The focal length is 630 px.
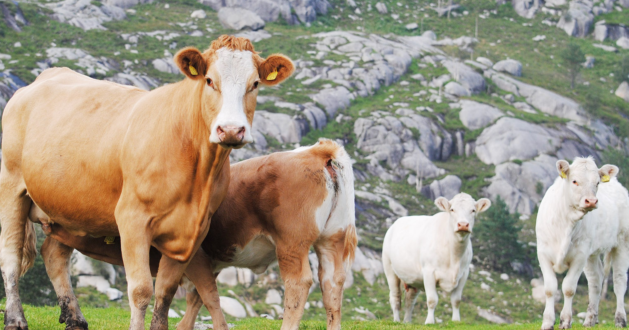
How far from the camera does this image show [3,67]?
220ft

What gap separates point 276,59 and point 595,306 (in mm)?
10294

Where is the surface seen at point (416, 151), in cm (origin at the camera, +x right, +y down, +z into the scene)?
(1190, -157, 7376)

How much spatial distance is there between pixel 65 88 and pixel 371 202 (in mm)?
53193

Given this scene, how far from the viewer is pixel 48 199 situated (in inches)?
341

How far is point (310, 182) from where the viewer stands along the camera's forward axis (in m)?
8.59

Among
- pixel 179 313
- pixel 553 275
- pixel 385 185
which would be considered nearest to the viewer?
pixel 553 275

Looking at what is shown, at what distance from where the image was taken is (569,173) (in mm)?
13723

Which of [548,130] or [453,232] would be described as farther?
[548,130]

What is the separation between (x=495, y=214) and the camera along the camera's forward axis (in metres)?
60.7

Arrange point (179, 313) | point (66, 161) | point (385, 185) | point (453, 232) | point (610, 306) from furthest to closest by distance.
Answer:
point (385, 185), point (610, 306), point (179, 313), point (453, 232), point (66, 161)

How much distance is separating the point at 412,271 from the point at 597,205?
6.28 meters

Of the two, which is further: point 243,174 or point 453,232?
point 453,232

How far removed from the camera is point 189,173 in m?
7.64

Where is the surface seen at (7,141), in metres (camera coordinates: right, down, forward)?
(-4.64, -0.36, 9.38)

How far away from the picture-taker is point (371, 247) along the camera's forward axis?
51974mm

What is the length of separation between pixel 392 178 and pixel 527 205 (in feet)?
48.9

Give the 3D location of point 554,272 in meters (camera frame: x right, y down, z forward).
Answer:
(5.29, 2.37, 13.98)

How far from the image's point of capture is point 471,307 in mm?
45409

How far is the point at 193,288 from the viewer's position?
968cm

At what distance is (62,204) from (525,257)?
56094 millimetres

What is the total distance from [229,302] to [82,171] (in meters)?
30.1
